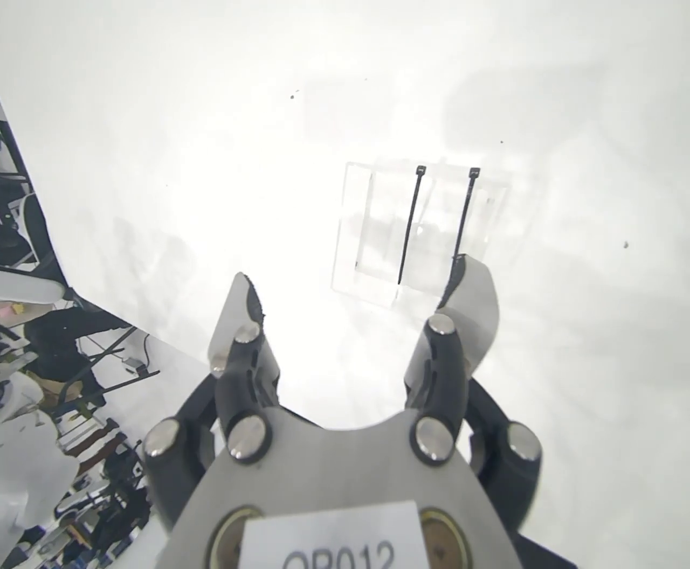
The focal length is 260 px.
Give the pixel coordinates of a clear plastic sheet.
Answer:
(350, 227)

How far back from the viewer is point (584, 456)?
0.619ft

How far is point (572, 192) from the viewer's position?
14.2 cm

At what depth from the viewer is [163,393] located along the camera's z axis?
231.7 cm

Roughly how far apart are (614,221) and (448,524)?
0.180m

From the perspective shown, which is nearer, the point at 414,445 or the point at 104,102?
the point at 414,445

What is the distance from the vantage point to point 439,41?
143mm

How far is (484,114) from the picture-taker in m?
0.146

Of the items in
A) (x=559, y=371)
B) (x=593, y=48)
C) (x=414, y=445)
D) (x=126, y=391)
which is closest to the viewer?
(x=414, y=445)

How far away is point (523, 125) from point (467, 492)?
0.176 meters

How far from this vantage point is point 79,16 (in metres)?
0.250

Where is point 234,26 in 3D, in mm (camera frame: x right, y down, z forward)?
(-91, -192, 188)

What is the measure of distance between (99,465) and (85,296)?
4.906 m

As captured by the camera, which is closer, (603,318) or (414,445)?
(414,445)

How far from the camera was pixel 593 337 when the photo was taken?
0.162m

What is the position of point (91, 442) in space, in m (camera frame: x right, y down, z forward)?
(-3.672, 2.445, 3.346)

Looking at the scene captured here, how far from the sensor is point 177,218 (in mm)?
296

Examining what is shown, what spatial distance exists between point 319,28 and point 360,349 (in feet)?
0.854
